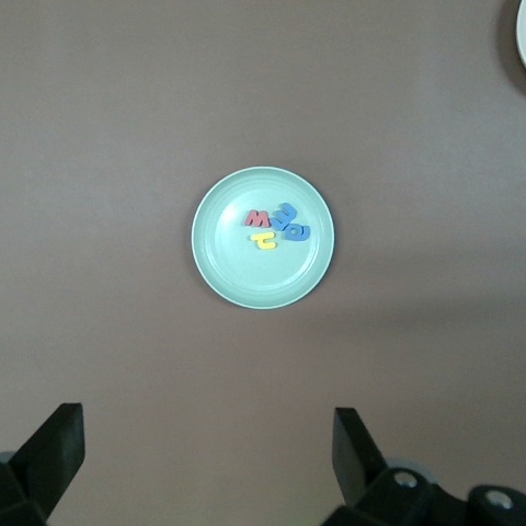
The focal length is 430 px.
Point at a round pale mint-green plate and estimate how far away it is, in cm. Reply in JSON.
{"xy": [252, 276], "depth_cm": 62.0}
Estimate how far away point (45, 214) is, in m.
0.630
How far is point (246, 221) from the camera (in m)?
0.611
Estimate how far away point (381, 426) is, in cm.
64.7
